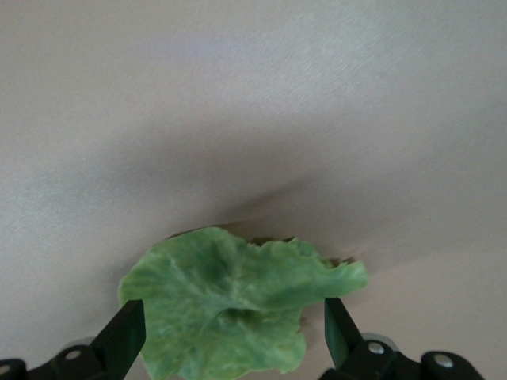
Tool tip moves 6 cm along its heading. Still short of the leaf at (230, 305) afterwards?
Answer: no
From the camera's perspective on the wrist, up or down to point at the leaf at (230, 305)? Reply in plain English.
Answer: Down in the wrist-cam view.
